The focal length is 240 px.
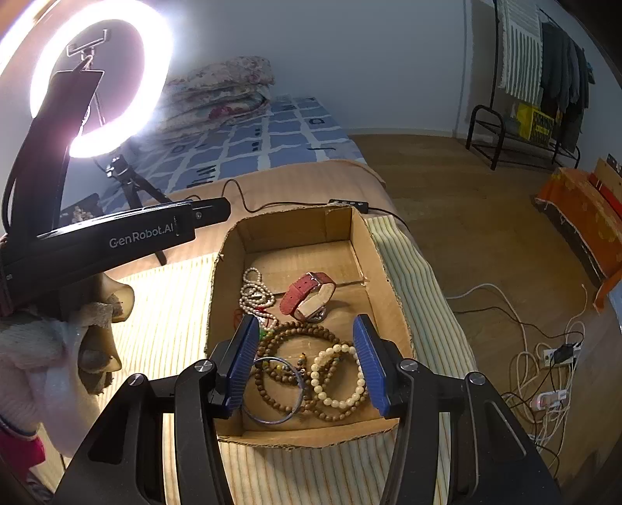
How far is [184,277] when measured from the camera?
33.4 centimetres

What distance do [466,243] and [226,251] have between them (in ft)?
2.771

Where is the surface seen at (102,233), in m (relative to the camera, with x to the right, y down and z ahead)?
(-0.076, -0.009, 0.065)

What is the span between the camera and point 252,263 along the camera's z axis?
33.0cm

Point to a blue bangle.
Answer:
[272,390]

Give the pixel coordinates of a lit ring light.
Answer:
(150, 77)

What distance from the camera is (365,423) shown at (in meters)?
0.178

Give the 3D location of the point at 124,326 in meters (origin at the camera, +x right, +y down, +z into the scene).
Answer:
(-0.282, 0.105, 0.282)

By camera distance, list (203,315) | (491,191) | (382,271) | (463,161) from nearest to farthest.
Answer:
1. (382,271)
2. (203,315)
3. (491,191)
4. (463,161)

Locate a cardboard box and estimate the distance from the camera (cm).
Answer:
(379, 270), 24.2 cm

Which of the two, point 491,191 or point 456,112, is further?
point 456,112

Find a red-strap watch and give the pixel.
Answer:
[309, 297]

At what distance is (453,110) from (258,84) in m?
1.485

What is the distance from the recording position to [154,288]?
325 mm

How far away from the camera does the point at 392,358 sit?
79mm

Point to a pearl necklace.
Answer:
(253,293)

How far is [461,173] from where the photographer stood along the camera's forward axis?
1.094 meters

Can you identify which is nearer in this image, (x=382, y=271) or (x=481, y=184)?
(x=382, y=271)

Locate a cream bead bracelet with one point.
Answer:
(338, 375)

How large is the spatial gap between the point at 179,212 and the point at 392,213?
376mm

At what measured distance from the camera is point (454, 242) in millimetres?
764

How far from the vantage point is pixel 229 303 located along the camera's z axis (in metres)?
0.261

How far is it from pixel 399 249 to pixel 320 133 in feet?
1.916
